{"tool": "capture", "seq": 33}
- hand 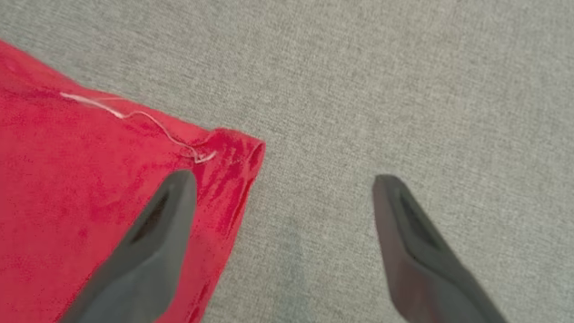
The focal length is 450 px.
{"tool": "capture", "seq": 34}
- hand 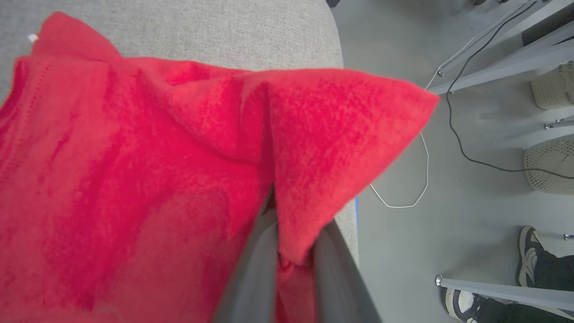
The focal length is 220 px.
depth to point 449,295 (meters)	0.867
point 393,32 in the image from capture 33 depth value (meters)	0.226
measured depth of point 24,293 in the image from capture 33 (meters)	0.166
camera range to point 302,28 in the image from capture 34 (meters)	0.238
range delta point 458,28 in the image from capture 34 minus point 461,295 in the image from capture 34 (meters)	0.342
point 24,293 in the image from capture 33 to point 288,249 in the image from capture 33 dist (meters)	0.105
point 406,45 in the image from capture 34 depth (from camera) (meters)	1.044
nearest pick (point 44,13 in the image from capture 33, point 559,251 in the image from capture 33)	point 44,13 in the image from capture 33
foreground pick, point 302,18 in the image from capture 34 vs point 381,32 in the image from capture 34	point 302,18 in the image from capture 34
